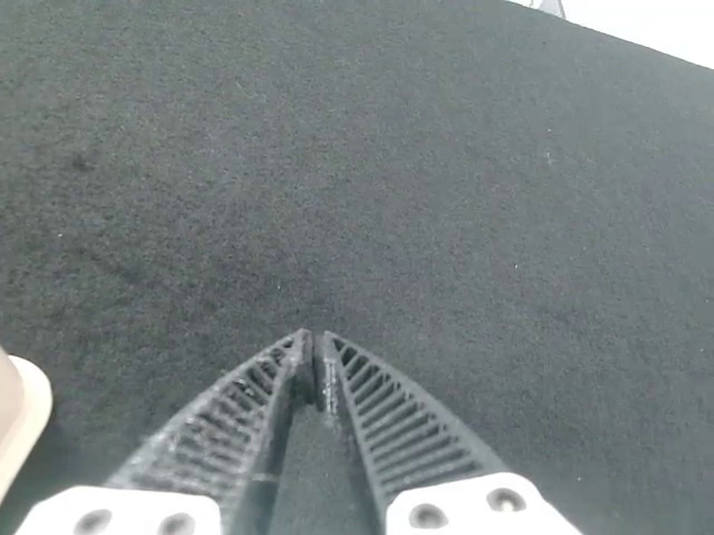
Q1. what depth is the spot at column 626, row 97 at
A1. Approximately 30.0 centimetres.

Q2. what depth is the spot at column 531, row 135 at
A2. Approximately 26.4 centimetres.

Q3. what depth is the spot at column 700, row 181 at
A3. Approximately 28.1 centimetres.

